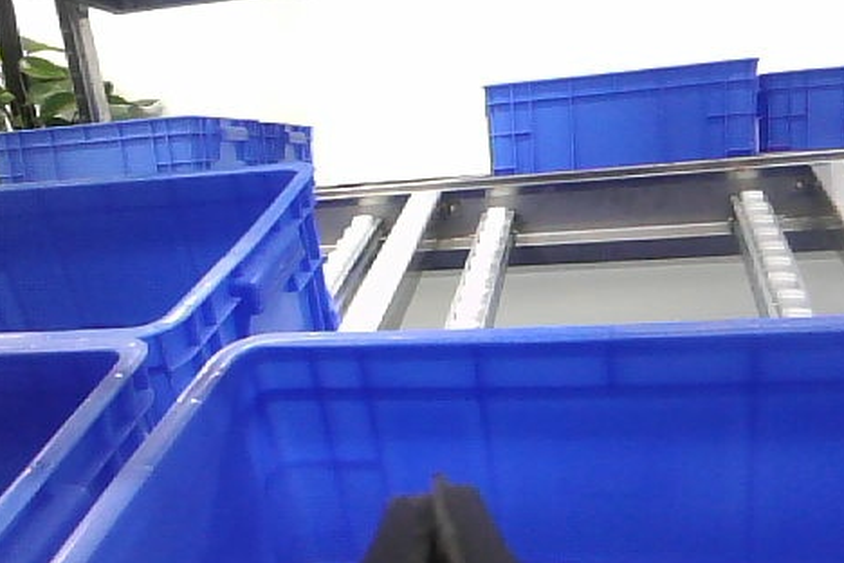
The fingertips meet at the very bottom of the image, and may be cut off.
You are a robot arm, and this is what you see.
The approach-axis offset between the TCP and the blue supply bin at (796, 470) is 0.315 m.
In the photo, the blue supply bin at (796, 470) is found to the right of the gripper.
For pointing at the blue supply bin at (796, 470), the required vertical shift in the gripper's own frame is down.
